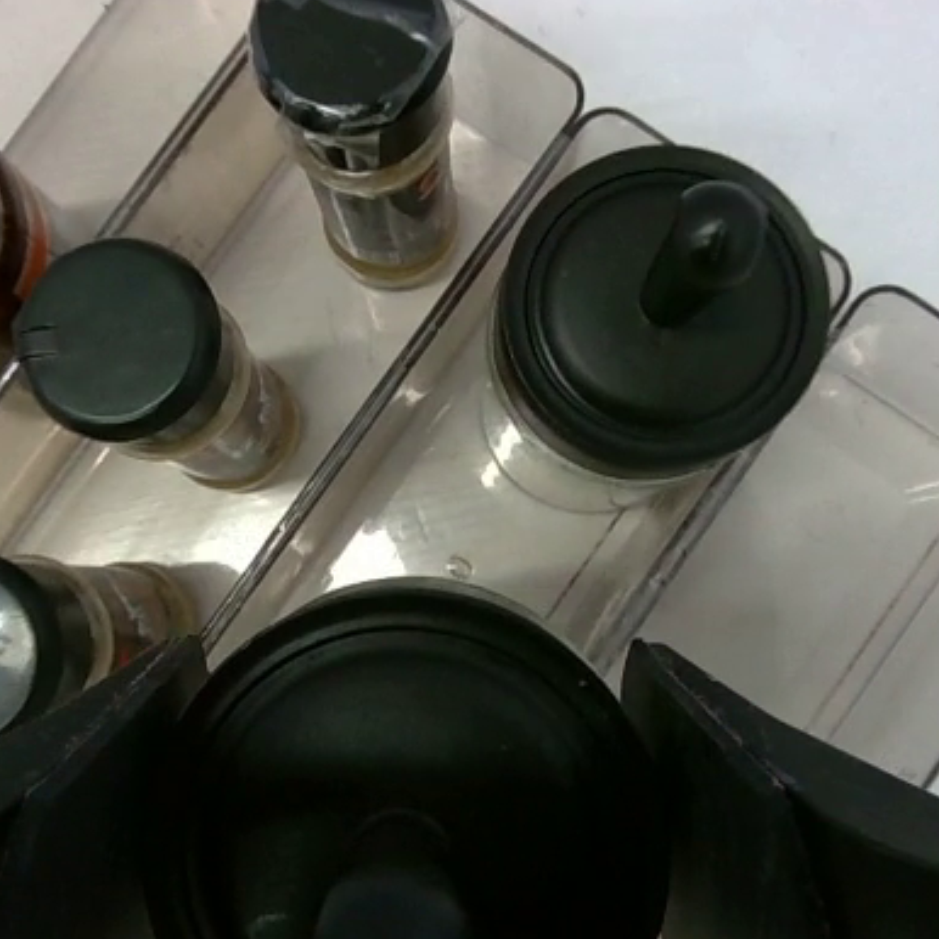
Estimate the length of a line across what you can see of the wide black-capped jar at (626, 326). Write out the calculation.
Actual span ≈ 6.0 cm
Edges: (498, 318), (825, 339)
Apparent span = √((825 − 498)² + (339 − 318)²) = 328 px
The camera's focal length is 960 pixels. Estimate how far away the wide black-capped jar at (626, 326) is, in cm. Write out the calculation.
Depth = focal length × actual span / apparent span = 960 × 6.0 / 328 = 17.6 cm
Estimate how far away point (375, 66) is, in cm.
18.4
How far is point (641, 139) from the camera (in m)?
0.235
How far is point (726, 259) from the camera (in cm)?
14.1
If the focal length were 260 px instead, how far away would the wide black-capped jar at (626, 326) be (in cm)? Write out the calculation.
Depth = focal length × actual span / apparent span = 260 × 6.0 / 328 = 4.8 cm
